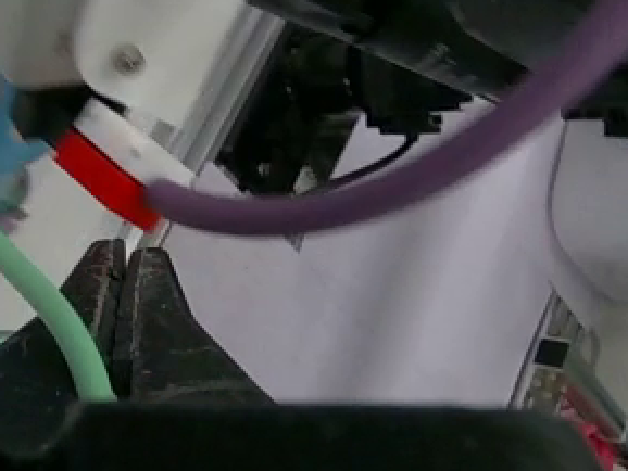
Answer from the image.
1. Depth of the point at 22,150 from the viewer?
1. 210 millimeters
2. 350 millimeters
2. 350 millimeters
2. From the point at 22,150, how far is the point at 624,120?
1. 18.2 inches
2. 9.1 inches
2. 9.1 inches
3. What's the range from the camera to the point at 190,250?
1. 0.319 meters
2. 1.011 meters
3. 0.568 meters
3. 0.568 meters
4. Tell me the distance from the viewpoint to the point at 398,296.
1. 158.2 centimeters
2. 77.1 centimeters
2. 77.1 centimeters
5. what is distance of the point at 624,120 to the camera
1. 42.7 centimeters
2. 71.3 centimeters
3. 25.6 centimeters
3. 25.6 centimeters
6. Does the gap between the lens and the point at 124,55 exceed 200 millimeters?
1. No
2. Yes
1. No
